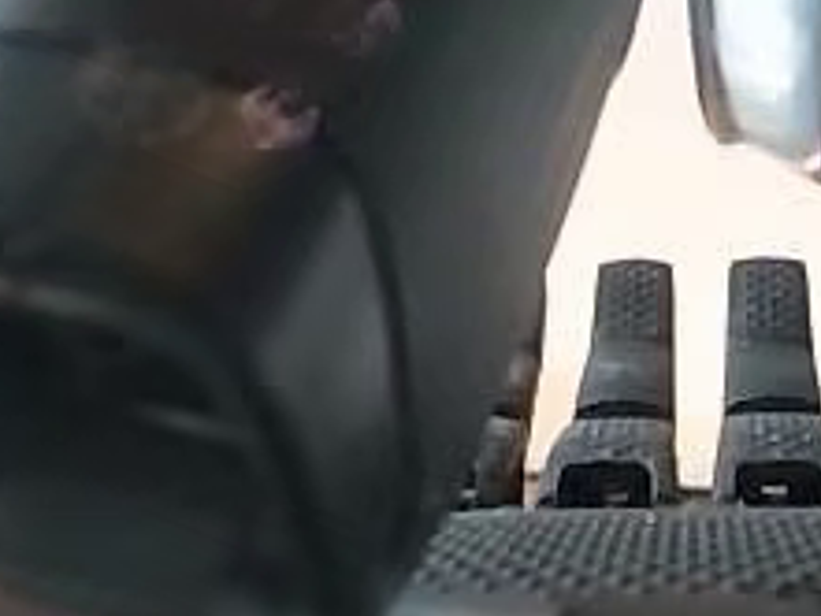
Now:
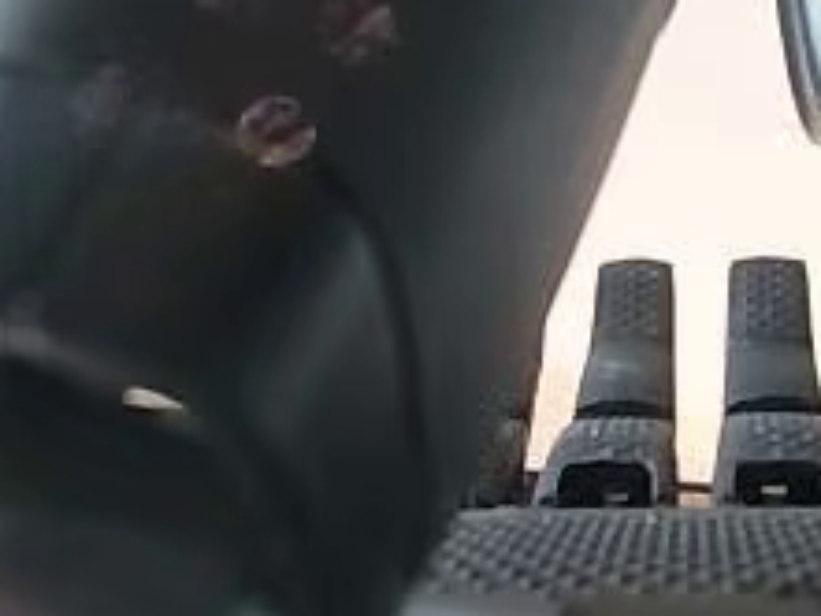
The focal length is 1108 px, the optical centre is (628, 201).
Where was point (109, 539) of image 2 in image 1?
on the gripper
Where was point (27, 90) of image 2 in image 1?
on the gripper
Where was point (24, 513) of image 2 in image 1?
on the gripper
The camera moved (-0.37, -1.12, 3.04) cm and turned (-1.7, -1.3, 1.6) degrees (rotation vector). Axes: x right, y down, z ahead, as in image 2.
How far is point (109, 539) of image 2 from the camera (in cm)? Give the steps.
Same point in image 1: it moves with the camera, so can't triangulate
Depth ≈ 5.1 cm
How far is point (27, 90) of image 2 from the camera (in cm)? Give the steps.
Same point in image 1: it moves with the camera, so can't triangulate
Depth ≈ 4.9 cm
